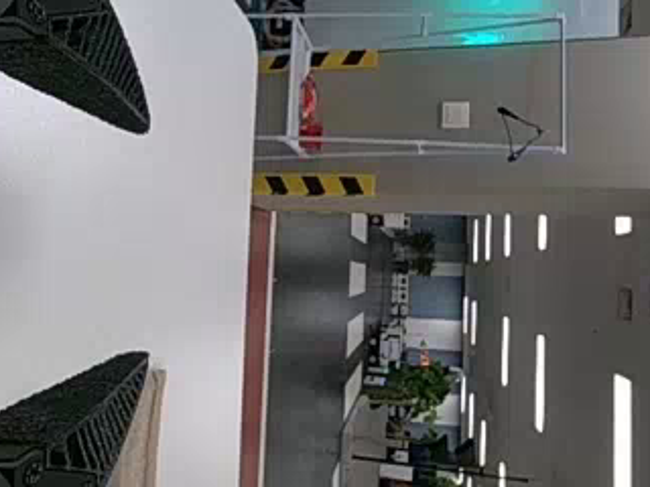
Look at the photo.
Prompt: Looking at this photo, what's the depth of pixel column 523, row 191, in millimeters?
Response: 2005 mm or so.

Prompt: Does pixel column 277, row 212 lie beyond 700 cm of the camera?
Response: no

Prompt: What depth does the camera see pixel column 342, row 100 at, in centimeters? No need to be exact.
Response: Depth: 218 cm.

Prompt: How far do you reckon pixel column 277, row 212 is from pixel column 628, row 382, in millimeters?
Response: Approximately 3085 mm.

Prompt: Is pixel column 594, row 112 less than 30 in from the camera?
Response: no

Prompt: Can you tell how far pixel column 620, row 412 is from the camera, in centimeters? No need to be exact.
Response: Looks like 357 cm.

